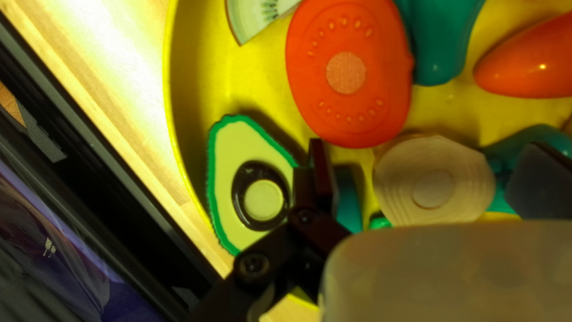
Q1. How much farther into the scene does pixel (x=157, y=203) lie than pixel (x=149, y=62) (centimetres)?
A1. ~3.2 cm.

Q2. I'd like the distance from the camera to pixel (x=292, y=168). Report lengths in centimetres.
A2. ~14.6 cm.

Q3. Could you work out the distance between pixel (x=292, y=168) and pixel (x=96, y=263) (centimetres)?
A3. ~12.1 cm.

Q4. Report the point-to-point distance between pixel (x=149, y=62) and pixel (x=426, y=172). Report lengths in centimetres.
A4. ~13.0 cm.

Q5. I want to know how far pixel (x=515, y=251) is from the camera. Report lengths in centimetres.
A5. ~7.1 cm.

Q6. How far from the camera would you say pixel (x=422, y=35) is (centimetres)?
A6. ~12.7 cm.

